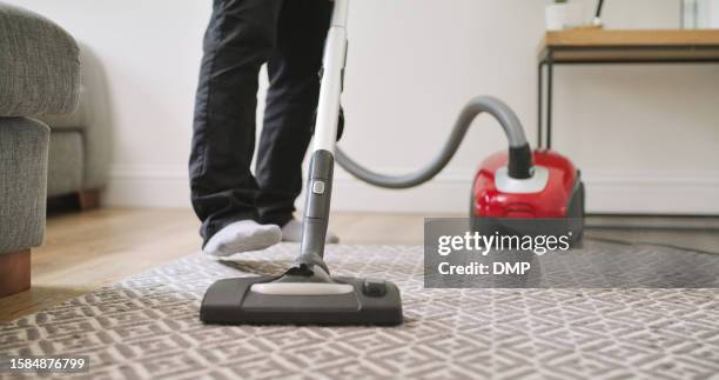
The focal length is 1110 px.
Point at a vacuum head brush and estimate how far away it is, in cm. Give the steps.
Location: (301, 301)
Edge pixels: (202, 301), (400, 301)
Span in pixels = 400 - 202 = 198 px
Physical span ≈ 30.6 cm
Depth = focal length · physical span / span in pixels = 1110 · 30.6 / 198 = 171.5 cm
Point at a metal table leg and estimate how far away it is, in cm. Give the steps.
Location: (549, 98)
Edge pixels: (549, 148), (550, 50)
Span in pixels = √((550 - 549)² + (148 - 50)²) = 98 px
Physical span ≈ 24.9 cm
Depth = focal length · physical span / span in pixels = 1110 · 24.9 / 98 = 282.0 cm
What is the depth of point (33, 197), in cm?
191.1
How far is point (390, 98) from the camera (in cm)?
327.4
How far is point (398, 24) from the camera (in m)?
3.25
